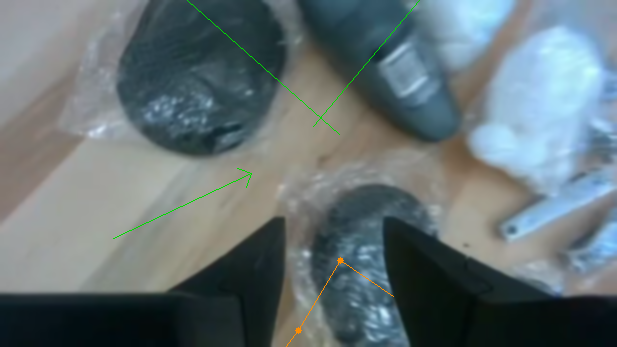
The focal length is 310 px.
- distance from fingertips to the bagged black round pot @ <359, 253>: 5 cm.
